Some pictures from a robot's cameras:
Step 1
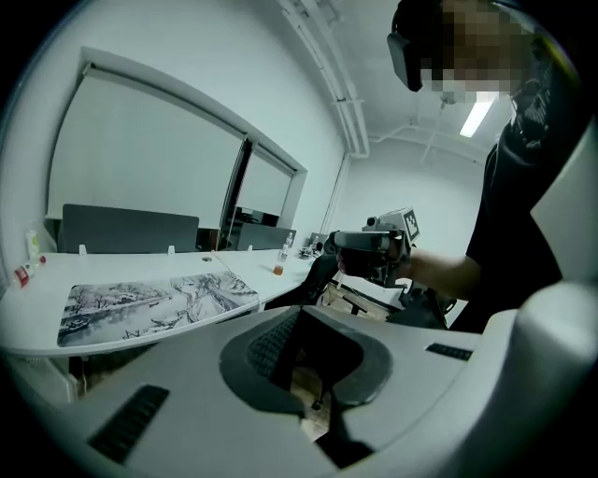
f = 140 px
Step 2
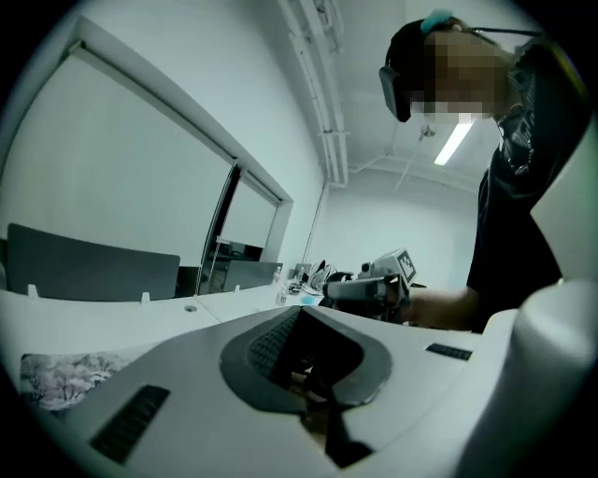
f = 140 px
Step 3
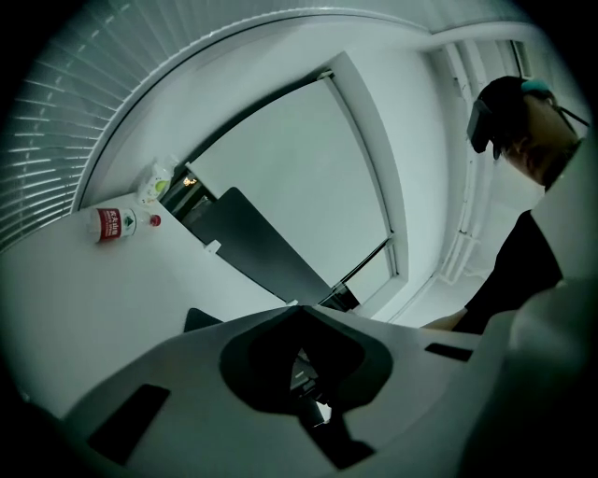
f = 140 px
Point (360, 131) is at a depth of 0.69 meters.
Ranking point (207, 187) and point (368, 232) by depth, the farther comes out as point (368, 232).
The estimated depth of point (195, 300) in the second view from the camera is 0.68 meters.
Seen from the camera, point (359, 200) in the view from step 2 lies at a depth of 2.67 meters.
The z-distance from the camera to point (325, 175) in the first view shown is 1.86 meters.
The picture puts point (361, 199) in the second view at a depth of 2.67 meters.
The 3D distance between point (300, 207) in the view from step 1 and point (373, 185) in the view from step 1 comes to 1.72 meters.
